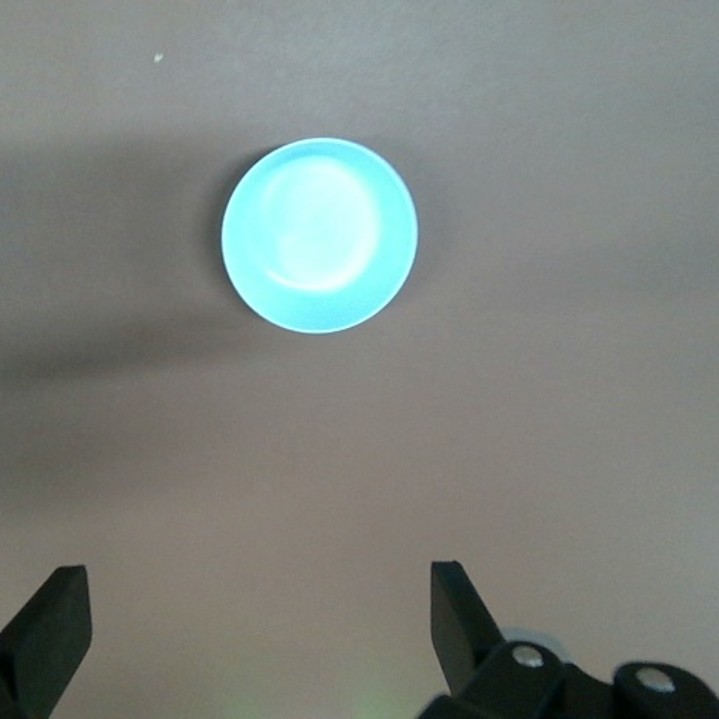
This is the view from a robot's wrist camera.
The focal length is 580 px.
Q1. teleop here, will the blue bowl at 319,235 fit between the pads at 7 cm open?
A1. No

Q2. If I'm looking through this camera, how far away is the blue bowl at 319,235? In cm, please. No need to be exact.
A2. 38 cm

